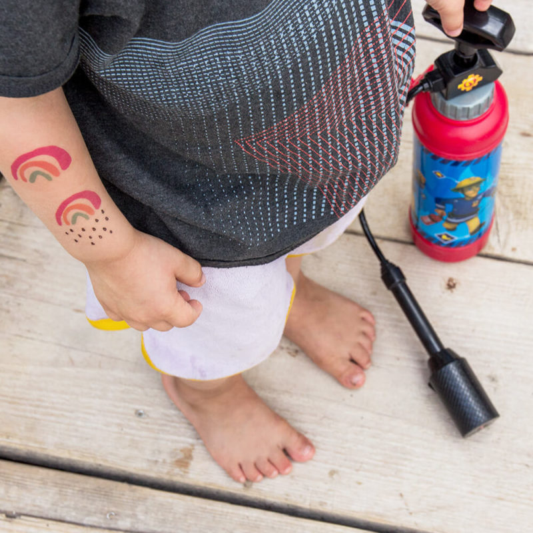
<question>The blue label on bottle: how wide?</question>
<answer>approx. 3.7 inches</answer>
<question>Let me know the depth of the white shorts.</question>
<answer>approx. 34.4 inches</answer>
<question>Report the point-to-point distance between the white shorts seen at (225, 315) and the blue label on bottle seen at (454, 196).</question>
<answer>approx. 11.6 inches</answer>
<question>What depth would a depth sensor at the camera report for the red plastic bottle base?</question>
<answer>approx. 42.7 inches</answer>
